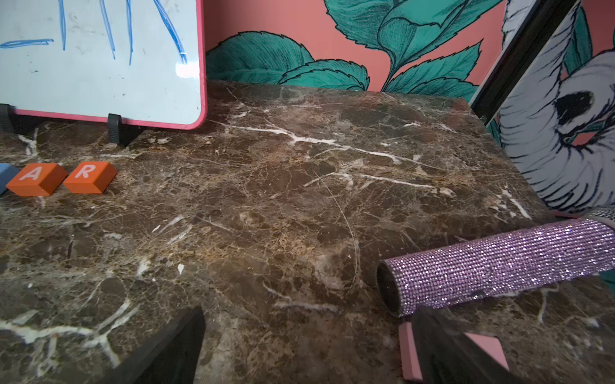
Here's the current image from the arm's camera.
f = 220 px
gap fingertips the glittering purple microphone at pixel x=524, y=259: 170 millimetres.
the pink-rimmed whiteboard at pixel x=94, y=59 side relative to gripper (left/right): Left.
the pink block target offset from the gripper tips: Right by 121 millimetres, down by 57 millimetres and forward by 26 millimetres.
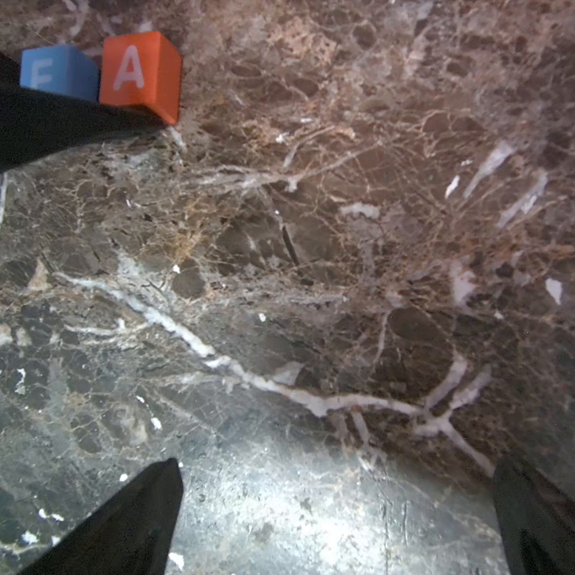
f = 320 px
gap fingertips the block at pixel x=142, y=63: 170 millimetres.
